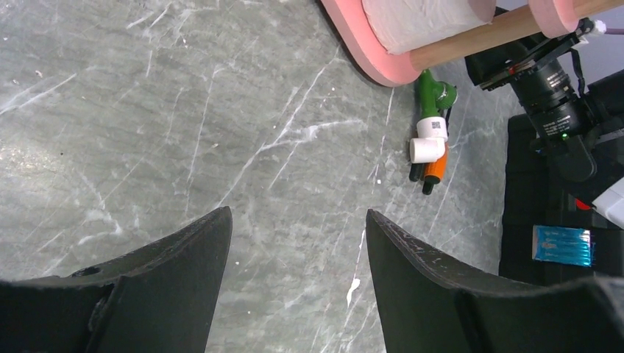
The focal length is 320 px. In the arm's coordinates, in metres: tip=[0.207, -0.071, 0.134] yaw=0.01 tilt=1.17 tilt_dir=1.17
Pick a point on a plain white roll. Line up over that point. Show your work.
Plain white roll: pixel (410, 23)
Where the gripper would land: (189, 214)
Error right in the picture ≈ 0.186 m
Error up in the picture ≈ 0.199 m
Picture right, in the arm's axes = (cos(yaw), sin(yaw)) = (cos(0.01), sin(0.01)) = (1.000, 0.010)
Picture up, in the arm's axes = (-sin(yaw), cos(yaw)) = (-0.010, 1.000)
Move = error right · picture right + error up · picture up = 0.186 · (1.000, 0.010) + 0.199 · (-0.010, 1.000) = (0.184, 0.201) m
New position = tip + move = (0.207, -0.071) + (0.184, 0.201) = (0.391, 0.130) m
Distance to move = √(0.184² + 0.201²) = 0.273 m
Lined up before the move (within 0.02 m)? 0.273 ≥ 0.02, so no
